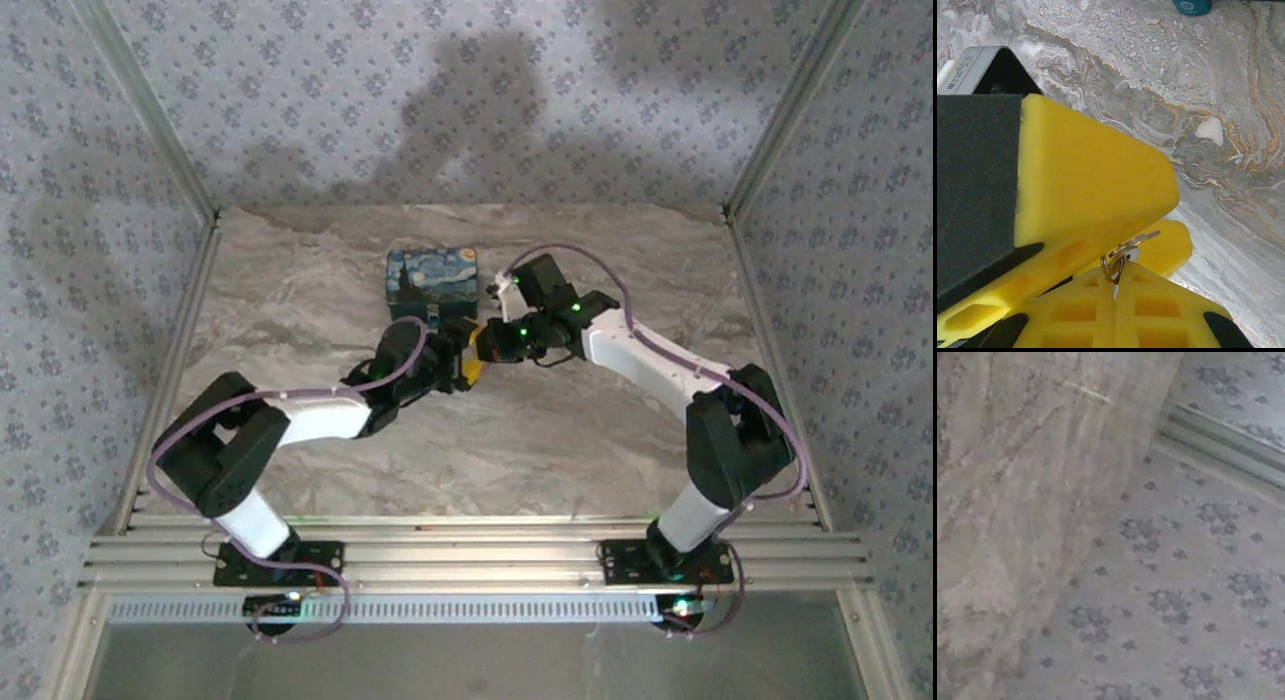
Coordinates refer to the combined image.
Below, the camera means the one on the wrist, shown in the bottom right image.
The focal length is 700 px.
Which is further into the scene, point <1238, 467> or point <1049, 390>?
Point <1238, 467> sits farther back.
How far back from the lens is point <1025, 473>?
Point <1025, 473> sits about 397 mm away.
How far is point <1031, 430> from where the picture was taken?
That's 370 mm.
Please tell me the depth of point <976, 501> as seen from the camera.
342 mm, roughly.
What's the straight distance from point <949, 425> over to point <976, 501>?
Around 72 mm.
